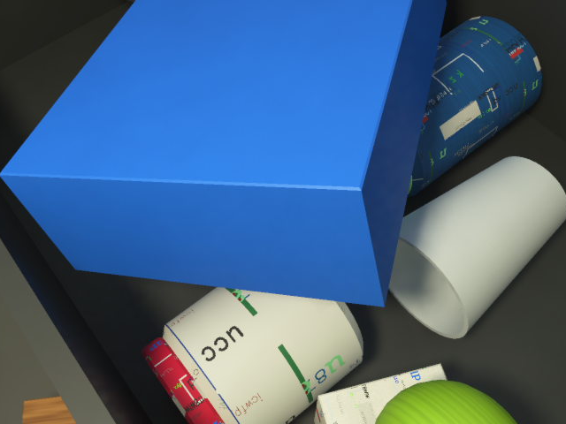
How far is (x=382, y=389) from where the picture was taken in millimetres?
314

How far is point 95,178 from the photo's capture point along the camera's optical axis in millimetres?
238

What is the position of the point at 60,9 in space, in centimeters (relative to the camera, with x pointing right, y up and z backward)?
(-20.4, 18.6, -53.0)

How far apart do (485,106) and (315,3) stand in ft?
0.581

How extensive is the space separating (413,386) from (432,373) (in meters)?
0.052

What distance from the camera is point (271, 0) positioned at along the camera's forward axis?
302mm

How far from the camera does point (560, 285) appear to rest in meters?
0.419

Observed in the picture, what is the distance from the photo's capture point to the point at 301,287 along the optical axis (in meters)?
0.257

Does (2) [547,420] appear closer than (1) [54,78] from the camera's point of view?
Yes

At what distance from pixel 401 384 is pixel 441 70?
216 mm

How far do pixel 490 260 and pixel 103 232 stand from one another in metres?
0.221

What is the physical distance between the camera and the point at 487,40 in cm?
42.3

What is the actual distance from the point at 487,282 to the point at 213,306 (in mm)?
160

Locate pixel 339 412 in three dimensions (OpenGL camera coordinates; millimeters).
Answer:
(29, -104, -309)

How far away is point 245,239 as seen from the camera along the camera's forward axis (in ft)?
0.792

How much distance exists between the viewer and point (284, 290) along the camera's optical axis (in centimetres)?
26.3

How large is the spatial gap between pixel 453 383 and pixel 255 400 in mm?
102

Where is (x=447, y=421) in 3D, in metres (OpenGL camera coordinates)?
(0.066, -0.085, -0.241)

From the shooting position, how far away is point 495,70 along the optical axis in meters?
0.415
